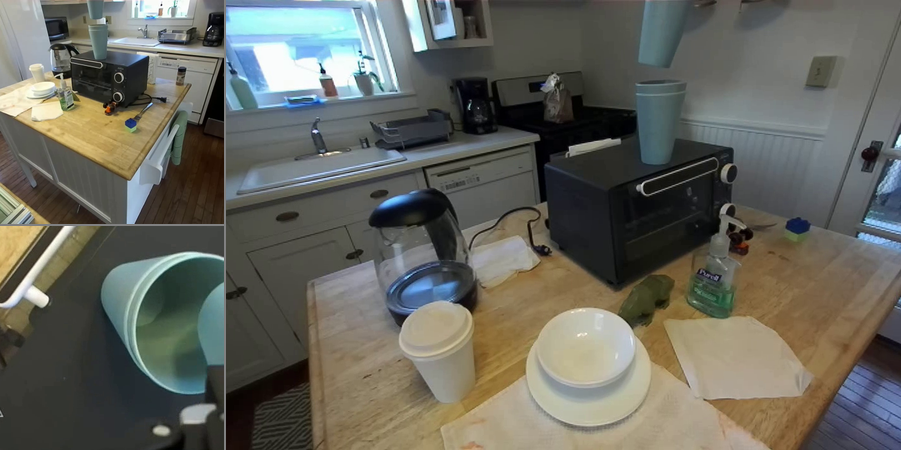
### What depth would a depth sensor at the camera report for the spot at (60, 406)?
~17.0in

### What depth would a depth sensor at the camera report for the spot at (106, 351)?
~17.0in

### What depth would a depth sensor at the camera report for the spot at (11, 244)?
~23.1in

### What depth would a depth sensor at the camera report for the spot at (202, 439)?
~4.9in

